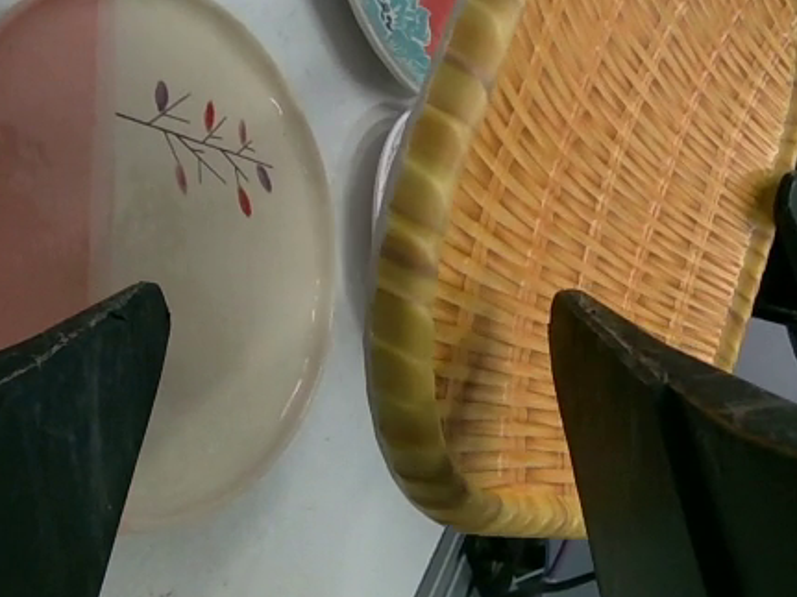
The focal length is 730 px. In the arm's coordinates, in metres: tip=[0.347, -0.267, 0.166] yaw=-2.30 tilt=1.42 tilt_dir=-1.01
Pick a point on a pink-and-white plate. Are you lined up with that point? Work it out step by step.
Pink-and-white plate: at (117, 233)
Going straight down, the gripper lands at: (354, 303)
Gap right in the picture ≈ 0.043 m (measured in the arm's xy plane; from this camera angle, the point appears left of the landing spot)
Gap up in the picture ≈ 0.051 m
Picture right, in the arm's axes = (cos(yaw), sin(yaw)) = (cos(-2.30), sin(-2.30)) = (-0.666, -0.746)
Picture up, in the arm's axes = (-sin(yaw), cos(yaw)) = (0.746, -0.666)
Move = gap right * picture right + gap up * picture up = 0.043 * (-0.666, -0.746) + 0.051 * (0.746, -0.666) = (0.009, -0.066) m
Target = tip + move = (0.347, -0.267) + (0.009, -0.066) = (0.356, -0.333) m
Length of the move = sqrt(0.009^2 + (-0.066)^2) = 0.067 m
Lined up (within 0.02 m)? 0.067 >= 0.02, so no
